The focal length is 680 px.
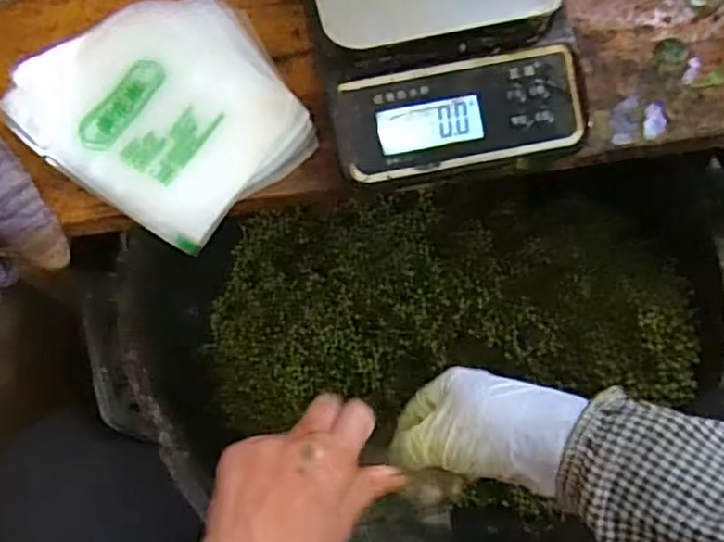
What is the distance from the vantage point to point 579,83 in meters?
0.41

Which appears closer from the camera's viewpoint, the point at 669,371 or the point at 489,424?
the point at 489,424

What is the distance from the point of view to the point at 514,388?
0.39 m

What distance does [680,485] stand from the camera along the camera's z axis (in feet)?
1.04

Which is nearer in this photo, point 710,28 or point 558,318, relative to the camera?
point 710,28

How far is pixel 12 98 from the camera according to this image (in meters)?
0.39

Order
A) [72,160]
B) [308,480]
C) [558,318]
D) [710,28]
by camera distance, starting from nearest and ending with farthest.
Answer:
1. [308,480]
2. [72,160]
3. [710,28]
4. [558,318]

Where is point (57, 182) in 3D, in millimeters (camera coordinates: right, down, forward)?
(-184, -53, 411)

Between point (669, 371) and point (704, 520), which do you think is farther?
point (669, 371)

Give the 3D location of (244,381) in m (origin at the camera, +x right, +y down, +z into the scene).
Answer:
(-0.102, 0.095, 0.591)

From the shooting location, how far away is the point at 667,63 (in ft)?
1.44

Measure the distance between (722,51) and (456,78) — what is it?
0.18 metres

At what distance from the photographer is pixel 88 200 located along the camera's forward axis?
0.41 meters

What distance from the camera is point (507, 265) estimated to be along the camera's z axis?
2.031 ft

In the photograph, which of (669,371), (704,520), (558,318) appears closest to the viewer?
(704,520)

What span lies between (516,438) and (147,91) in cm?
29.6

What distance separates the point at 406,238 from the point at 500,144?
0.25 meters

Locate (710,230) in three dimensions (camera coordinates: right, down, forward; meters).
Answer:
(0.261, -0.031, 0.513)

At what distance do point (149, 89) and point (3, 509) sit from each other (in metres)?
0.28

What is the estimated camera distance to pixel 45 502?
44.7 cm

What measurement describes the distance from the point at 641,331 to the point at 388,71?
11.33 inches

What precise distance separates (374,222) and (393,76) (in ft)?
0.87

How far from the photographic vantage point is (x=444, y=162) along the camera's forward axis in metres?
0.40
